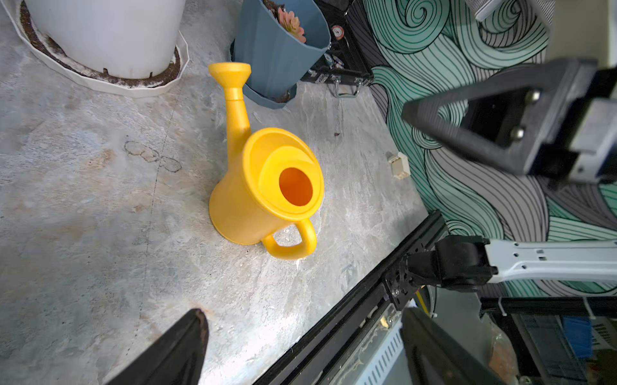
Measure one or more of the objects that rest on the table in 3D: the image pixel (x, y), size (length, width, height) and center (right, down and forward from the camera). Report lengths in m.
1. yellow watering can: [273, 181], [0.188, 0.079, 0.128], [-0.069, -0.008, 0.244] m

